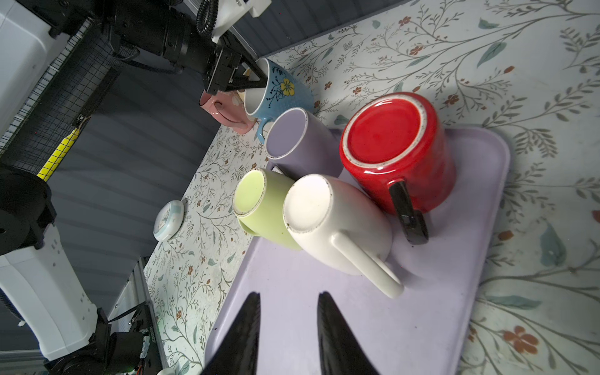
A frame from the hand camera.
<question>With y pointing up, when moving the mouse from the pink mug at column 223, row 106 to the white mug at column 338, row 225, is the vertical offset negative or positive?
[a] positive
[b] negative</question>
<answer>b</answer>
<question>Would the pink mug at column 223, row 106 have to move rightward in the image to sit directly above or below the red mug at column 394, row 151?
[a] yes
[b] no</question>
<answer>a</answer>
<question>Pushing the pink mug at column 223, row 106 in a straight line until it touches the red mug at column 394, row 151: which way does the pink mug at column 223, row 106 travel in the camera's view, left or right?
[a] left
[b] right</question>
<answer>b</answer>
